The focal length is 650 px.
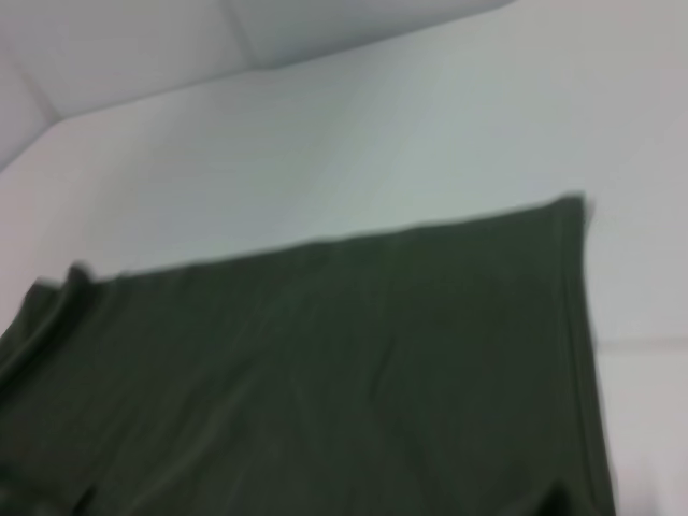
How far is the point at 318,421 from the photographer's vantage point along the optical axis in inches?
14.69

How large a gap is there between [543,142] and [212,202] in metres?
0.32

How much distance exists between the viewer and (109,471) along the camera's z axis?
401 millimetres

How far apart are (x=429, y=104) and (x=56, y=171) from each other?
1.735ft

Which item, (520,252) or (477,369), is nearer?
(477,369)

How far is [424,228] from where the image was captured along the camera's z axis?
19.13 inches

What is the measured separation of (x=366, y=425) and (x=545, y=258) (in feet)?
0.51

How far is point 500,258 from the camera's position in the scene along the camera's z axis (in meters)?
0.43

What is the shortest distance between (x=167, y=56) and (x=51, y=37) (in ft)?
0.60

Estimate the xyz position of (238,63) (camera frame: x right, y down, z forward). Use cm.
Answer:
(-15.4, -27.0, 89.7)

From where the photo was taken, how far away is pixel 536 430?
0.32 m

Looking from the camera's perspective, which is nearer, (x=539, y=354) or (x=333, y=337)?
(x=539, y=354)

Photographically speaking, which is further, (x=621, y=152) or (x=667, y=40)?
(x=667, y=40)

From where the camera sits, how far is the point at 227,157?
0.71 meters

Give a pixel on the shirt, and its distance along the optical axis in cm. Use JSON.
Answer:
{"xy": [323, 364], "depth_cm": 40.9}

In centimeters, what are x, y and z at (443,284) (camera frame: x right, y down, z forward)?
(6.1, 1.5, 42.9)

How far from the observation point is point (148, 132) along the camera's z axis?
2.825ft

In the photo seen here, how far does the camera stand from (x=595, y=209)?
1.429 ft
